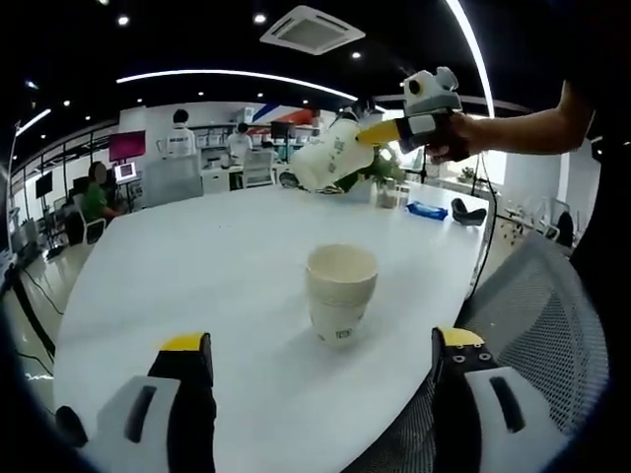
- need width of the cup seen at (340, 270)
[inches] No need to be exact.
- 2 in
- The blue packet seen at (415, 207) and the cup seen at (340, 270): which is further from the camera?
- the blue packet
